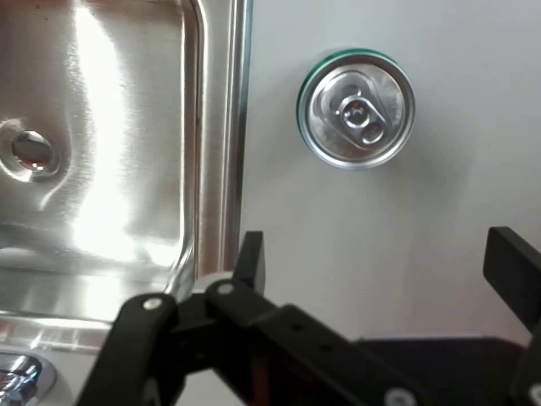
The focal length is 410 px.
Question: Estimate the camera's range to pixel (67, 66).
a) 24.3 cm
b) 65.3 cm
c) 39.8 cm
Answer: c

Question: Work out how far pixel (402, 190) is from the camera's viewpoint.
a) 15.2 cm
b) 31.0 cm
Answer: b

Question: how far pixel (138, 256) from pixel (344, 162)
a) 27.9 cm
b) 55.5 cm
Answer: a

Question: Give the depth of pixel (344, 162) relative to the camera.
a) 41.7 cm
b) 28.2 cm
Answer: b

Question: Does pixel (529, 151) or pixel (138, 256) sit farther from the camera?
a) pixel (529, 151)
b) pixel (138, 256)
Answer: b

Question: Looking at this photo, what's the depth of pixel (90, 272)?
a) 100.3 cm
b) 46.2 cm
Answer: b

